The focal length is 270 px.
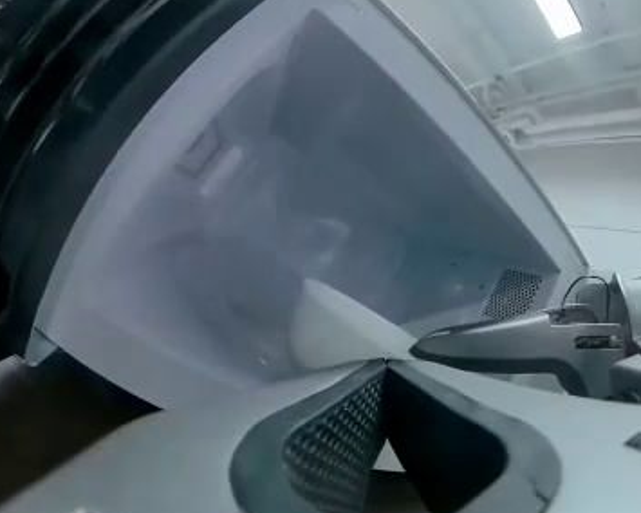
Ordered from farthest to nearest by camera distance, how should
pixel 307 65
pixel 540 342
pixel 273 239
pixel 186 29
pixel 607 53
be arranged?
1. pixel 607 53
2. pixel 273 239
3. pixel 307 65
4. pixel 540 342
5. pixel 186 29

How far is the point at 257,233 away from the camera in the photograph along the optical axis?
1.290 ft

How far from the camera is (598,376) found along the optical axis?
8.4cm

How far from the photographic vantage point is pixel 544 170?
2063mm

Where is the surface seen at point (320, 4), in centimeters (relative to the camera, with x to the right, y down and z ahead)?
(-0.8, -12.7, 10.8)

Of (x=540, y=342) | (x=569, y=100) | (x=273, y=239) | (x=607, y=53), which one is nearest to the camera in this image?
(x=540, y=342)

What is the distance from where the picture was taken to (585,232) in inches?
58.28

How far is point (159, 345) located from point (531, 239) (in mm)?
252

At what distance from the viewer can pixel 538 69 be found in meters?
1.708

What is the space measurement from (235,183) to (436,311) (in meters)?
0.307

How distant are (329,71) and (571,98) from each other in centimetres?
299.6

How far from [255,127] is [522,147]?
111.60 inches

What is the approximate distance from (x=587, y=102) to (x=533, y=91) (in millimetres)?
602

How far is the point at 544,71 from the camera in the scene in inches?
66.16

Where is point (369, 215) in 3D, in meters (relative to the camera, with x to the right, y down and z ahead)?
(0.075, -0.064, 0.419)

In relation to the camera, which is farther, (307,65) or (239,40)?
(307,65)

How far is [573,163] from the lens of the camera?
1.788 metres

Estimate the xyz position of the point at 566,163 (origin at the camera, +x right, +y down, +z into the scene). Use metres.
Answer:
(2.366, -0.886, 1.866)

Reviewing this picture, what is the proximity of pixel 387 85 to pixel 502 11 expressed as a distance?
9.388ft

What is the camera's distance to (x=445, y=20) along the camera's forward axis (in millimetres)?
1942

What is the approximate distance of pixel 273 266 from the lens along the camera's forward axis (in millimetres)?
406

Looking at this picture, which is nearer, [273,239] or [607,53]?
[273,239]
